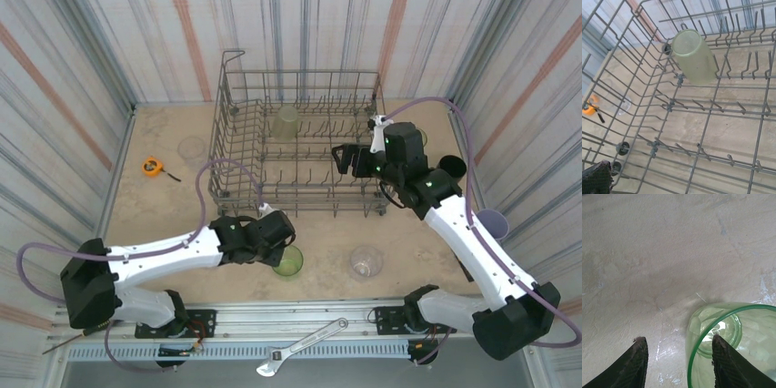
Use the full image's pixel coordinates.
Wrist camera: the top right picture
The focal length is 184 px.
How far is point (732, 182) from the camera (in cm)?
34.4
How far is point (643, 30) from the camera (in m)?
0.67
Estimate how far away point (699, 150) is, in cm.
38.6
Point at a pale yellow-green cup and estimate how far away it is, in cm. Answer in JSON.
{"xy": [694, 57], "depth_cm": 33.1}
